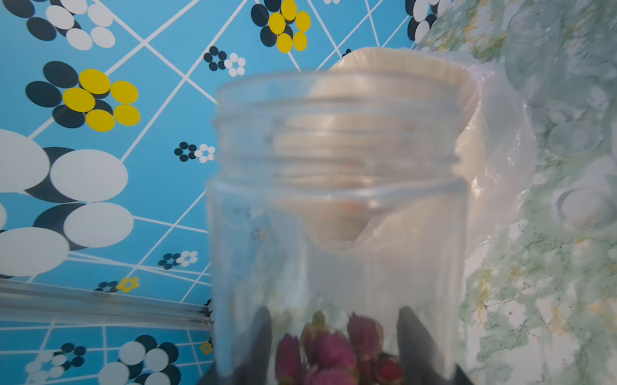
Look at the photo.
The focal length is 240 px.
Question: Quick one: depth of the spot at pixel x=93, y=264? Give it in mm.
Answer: About 526 millimeters.

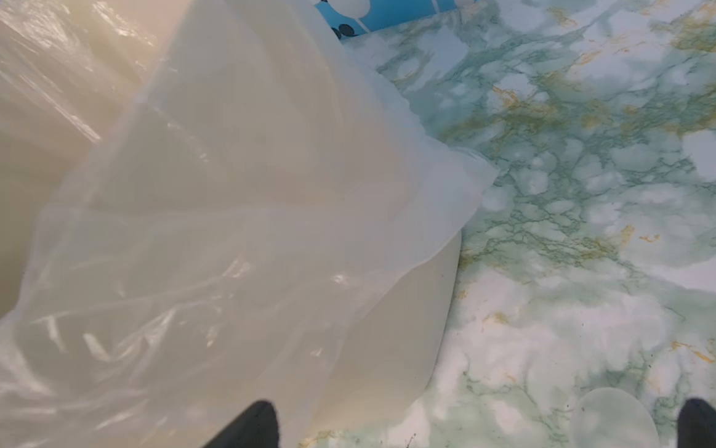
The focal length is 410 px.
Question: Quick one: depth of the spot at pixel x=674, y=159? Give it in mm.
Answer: About 269 millimeters.

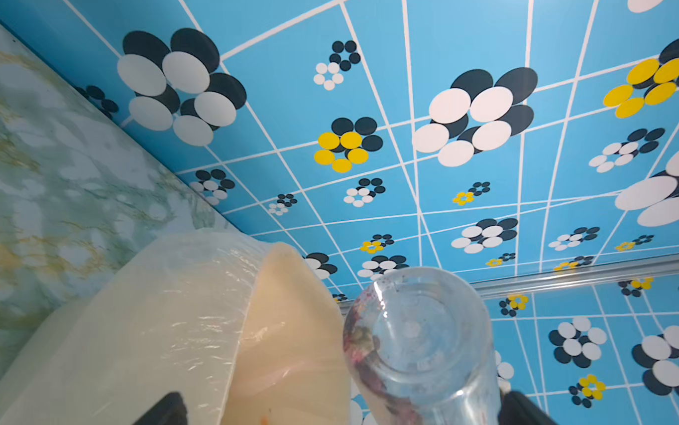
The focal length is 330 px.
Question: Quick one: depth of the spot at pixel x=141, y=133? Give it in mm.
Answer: About 515 millimeters.

